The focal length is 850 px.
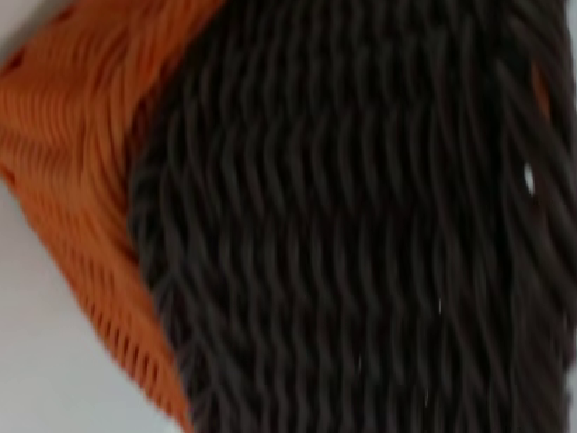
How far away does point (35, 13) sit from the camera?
0.974 ft

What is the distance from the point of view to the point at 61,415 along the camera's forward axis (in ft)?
1.255

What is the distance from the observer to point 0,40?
28.9cm

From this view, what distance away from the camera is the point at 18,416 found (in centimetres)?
35.9

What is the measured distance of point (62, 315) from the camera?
35.9 centimetres

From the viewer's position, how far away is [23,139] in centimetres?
26.3

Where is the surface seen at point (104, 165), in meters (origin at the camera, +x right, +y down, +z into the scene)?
(-0.049, -0.014, 0.229)

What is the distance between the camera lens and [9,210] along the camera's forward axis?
316mm

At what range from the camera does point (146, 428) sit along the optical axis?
442 mm

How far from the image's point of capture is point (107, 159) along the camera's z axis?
0.228m
